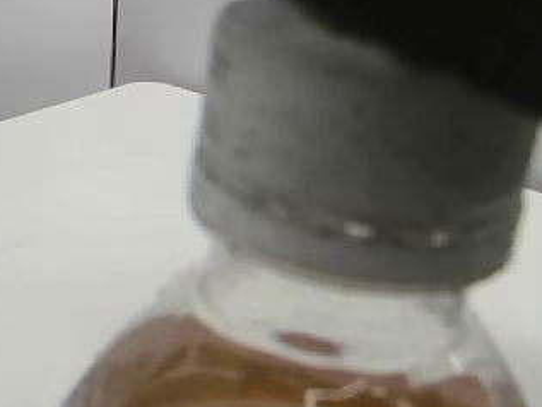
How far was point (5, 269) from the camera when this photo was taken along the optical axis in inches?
17.38

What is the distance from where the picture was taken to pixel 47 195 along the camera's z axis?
0.53m

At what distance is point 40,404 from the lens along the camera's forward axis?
1.133ft

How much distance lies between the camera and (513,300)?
48.3 centimetres

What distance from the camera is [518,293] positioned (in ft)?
1.61

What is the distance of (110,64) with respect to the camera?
2.793 feet

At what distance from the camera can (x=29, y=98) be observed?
0.78m

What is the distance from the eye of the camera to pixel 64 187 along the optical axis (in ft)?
1.80

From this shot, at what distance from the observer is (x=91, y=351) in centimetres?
38.6
